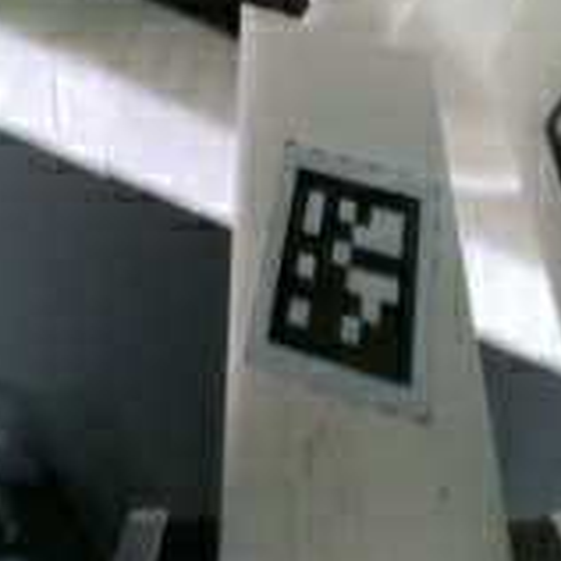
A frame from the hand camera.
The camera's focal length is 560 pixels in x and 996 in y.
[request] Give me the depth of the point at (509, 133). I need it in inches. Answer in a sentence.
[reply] The camera's distance to the point at (509, 133) comes out to 5.2 inches.
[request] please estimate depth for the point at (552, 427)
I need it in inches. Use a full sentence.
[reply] Along the camera's viewing axis, the point at (552, 427) is 8.9 inches out.
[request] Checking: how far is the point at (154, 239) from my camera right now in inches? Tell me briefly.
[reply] The depth at the point at (154, 239) is 9.0 inches.
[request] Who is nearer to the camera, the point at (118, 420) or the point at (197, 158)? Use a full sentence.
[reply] Of the point at (118, 420) and the point at (197, 158), the lower depth value goes to the point at (197, 158).
